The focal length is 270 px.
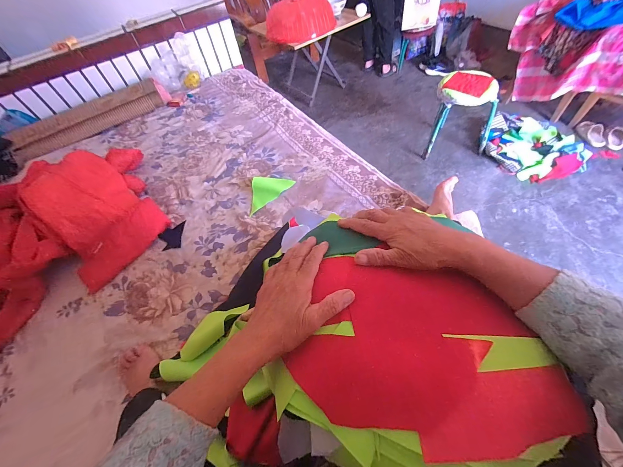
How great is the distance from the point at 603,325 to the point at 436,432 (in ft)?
0.59

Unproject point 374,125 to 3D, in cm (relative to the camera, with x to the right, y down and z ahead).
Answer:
(47.2, -80.5, 199.4)

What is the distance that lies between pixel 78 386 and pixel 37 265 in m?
0.33

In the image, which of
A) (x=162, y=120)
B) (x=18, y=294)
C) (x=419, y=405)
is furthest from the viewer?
(x=162, y=120)

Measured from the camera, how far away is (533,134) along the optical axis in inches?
69.20

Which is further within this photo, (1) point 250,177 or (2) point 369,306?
(1) point 250,177

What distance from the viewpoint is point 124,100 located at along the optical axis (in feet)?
3.88

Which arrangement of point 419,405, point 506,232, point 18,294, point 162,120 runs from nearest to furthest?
point 419,405 < point 18,294 < point 162,120 < point 506,232

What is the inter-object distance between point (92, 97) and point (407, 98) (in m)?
2.12

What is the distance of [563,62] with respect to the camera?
167.4 cm

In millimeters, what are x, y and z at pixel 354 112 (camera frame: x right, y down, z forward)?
(345, -963, 2125)

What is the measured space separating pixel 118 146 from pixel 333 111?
1.65 meters

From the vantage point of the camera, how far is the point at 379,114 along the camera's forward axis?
2.05 meters

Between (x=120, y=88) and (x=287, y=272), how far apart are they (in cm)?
137.2

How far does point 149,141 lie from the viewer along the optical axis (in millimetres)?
1107

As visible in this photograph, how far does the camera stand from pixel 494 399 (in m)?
0.25

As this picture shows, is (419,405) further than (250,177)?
No

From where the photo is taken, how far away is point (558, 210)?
1.46 metres

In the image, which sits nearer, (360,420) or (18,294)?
(360,420)

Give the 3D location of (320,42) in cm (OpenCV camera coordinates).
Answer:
(6.4, -138.4, 193.1)

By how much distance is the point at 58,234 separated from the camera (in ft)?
2.29

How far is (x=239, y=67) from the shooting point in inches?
56.78

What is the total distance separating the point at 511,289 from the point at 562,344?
6.7 centimetres
